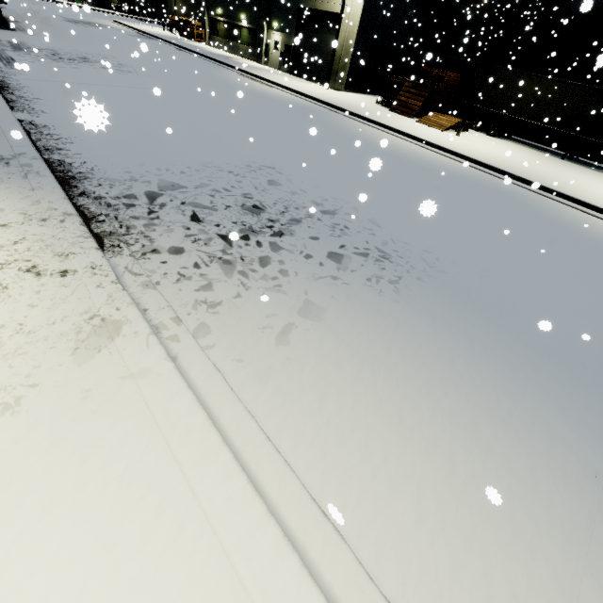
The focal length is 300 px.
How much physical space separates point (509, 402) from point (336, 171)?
8.02m

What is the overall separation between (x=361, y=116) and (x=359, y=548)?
763 inches

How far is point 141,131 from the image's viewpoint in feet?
29.3

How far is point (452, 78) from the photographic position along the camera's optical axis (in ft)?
61.9

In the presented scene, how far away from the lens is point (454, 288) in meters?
5.59

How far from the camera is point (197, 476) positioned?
2.32 metres

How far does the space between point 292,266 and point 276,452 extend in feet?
10.2

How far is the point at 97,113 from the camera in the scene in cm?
134

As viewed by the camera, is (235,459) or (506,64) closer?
(235,459)

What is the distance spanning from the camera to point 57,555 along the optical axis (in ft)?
6.16

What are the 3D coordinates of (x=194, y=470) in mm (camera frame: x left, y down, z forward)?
(830, 1313, 2340)

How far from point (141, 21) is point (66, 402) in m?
69.6

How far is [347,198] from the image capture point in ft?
26.2

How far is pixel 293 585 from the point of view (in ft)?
6.38

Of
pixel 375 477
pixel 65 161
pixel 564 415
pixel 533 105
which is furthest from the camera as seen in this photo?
pixel 533 105

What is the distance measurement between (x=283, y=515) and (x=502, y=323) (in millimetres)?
4592

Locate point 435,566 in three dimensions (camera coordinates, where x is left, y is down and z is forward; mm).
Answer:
(-1072, 2118, 2408)

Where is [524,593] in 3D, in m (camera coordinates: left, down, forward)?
(-1.77, 2.31, 2.39)

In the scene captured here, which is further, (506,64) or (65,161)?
(506,64)

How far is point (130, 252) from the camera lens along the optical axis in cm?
454

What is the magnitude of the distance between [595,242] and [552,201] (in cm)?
355

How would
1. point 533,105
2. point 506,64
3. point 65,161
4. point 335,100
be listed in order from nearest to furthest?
point 65,161, point 335,100, point 533,105, point 506,64

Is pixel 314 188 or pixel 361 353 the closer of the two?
pixel 361 353
